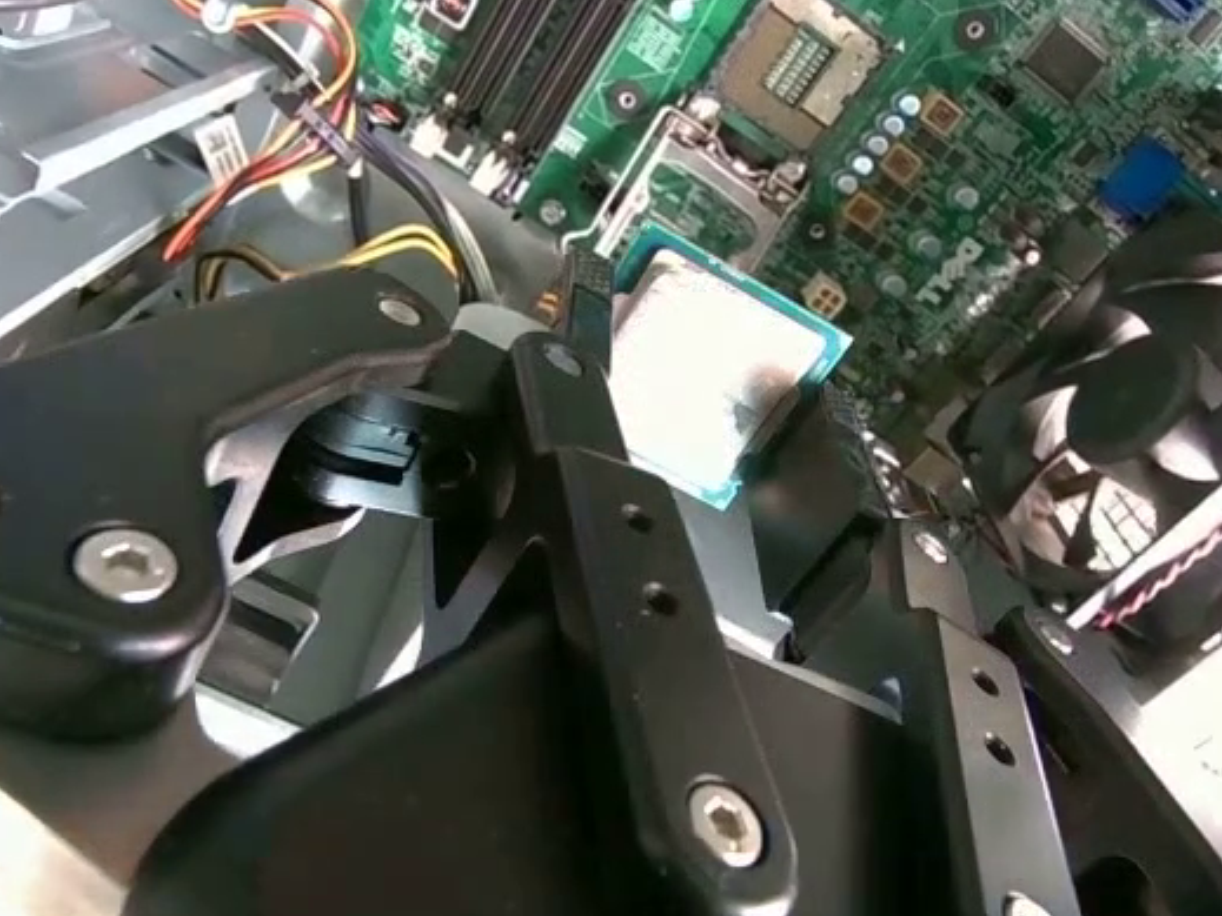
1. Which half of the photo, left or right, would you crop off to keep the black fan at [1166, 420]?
left
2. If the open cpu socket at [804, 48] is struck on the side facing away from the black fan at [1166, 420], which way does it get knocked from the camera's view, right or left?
right
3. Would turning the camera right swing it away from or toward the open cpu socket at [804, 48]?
toward
